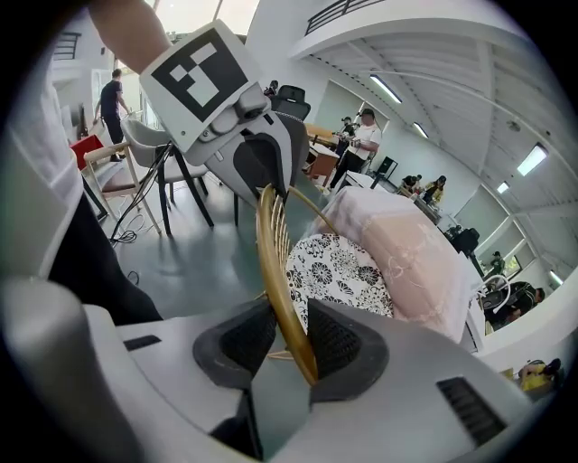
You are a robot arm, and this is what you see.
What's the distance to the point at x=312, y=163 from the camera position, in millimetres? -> Approximately 2054 millimetres.
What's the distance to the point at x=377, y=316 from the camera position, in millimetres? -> Approximately 64 millimetres.
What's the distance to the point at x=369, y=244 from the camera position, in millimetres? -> Approximately 401 millimetres.
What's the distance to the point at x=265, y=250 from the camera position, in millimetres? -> Approximately 117 millimetres.
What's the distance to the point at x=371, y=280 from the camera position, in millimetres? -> Approximately 353 millimetres.
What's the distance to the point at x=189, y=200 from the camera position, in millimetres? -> Approximately 1078 millimetres.
